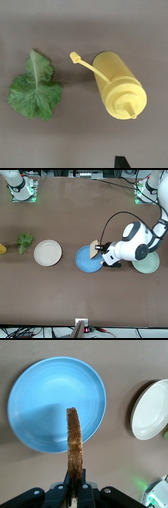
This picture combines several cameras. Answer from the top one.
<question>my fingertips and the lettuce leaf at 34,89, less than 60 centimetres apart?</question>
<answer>yep</answer>
